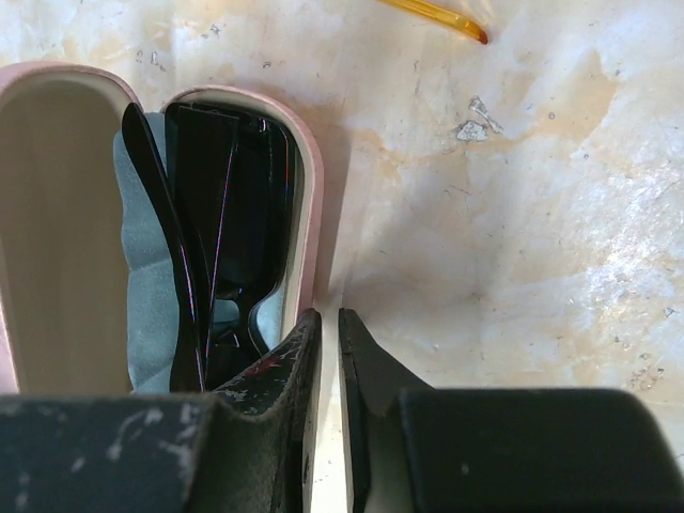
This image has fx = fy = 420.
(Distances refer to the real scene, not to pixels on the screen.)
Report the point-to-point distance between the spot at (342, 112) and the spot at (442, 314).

~7.2 cm

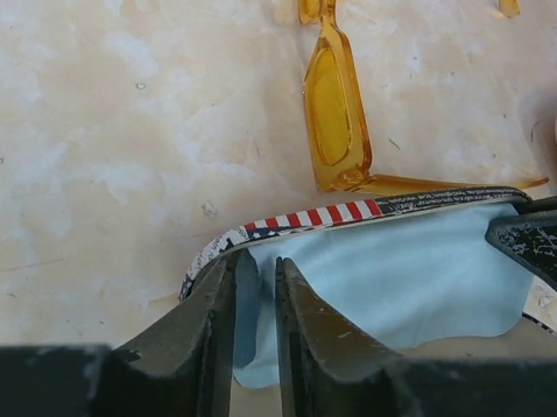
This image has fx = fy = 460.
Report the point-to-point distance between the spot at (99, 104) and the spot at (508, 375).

~18.7 cm

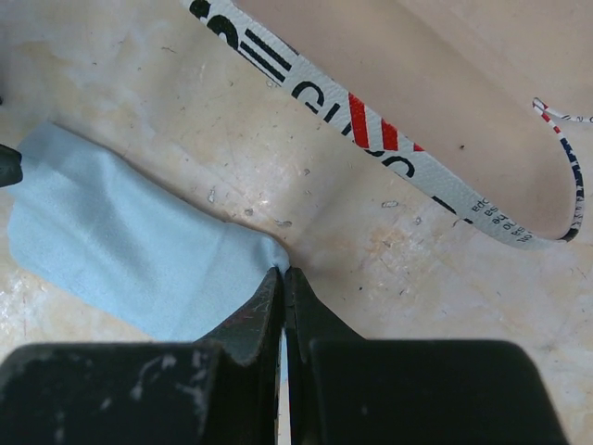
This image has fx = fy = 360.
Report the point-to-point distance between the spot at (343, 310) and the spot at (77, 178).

~12.2 cm

